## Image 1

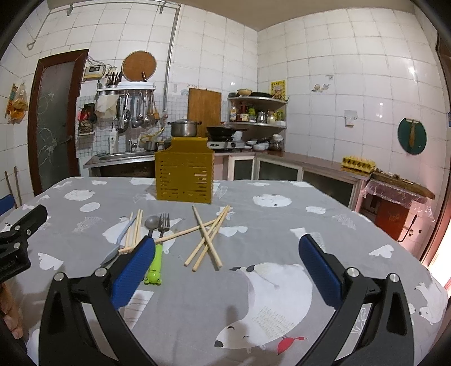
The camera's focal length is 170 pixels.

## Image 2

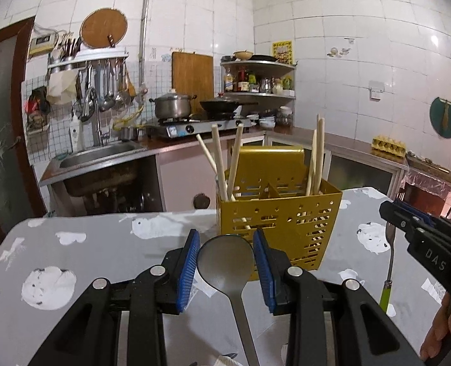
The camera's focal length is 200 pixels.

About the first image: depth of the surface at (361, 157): 1.32 m
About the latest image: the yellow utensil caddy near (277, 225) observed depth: 0.21 m
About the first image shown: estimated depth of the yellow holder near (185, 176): 0.43 m
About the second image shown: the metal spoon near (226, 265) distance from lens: 0.12 m
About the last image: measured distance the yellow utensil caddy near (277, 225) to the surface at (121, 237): 0.27 m
